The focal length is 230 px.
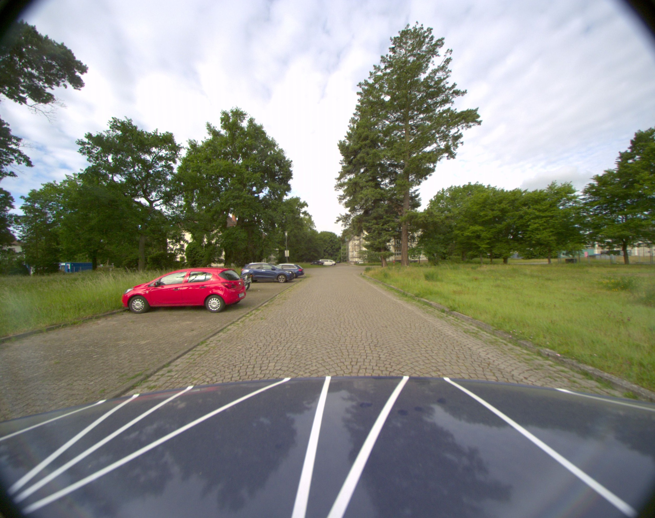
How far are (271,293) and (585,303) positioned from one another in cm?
1259

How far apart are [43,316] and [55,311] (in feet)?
1.09

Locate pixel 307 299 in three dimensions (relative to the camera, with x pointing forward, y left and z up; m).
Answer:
(10.03, 0.95, -1.65)

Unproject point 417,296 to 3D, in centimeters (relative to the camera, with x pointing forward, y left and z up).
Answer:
(933, -358, -141)

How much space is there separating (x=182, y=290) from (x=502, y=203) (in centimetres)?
3858

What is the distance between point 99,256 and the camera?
39.7 meters

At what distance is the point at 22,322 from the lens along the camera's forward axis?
5.83m

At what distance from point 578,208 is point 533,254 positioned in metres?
54.3

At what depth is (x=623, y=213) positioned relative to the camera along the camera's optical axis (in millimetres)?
18626

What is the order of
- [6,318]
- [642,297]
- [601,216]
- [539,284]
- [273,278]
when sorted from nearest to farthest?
[6,318]
[642,297]
[539,284]
[273,278]
[601,216]

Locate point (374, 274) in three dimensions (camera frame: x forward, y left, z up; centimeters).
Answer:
(2175, -429, -119)

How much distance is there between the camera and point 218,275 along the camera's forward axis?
7.81 m

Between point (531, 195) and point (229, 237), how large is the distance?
1606 inches

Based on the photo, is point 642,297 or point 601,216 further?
point 601,216

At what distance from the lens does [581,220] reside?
23100 mm

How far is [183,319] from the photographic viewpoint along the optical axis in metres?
7.33

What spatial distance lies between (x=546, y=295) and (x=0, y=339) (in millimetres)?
15186

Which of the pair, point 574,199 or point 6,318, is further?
point 574,199

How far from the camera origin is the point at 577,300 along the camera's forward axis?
26.3ft

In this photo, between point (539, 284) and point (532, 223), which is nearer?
point (539, 284)

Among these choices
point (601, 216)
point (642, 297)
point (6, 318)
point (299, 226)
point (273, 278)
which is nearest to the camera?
point (6, 318)

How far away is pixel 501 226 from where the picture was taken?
30.0 metres

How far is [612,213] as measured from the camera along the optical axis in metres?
21.0
